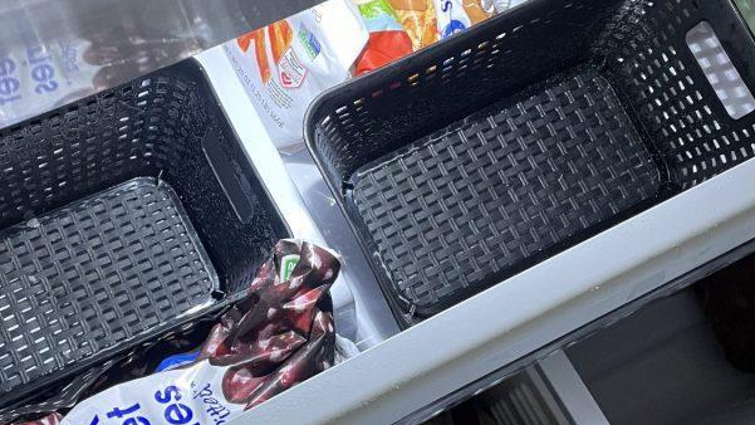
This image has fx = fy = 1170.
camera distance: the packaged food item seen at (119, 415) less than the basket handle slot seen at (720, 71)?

yes

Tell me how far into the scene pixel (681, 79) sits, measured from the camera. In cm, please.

86.1 centimeters

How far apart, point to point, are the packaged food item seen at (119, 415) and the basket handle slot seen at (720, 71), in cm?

49.9 centimeters

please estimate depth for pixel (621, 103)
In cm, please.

90.0 centimeters

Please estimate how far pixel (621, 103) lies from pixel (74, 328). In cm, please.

44.5 centimeters

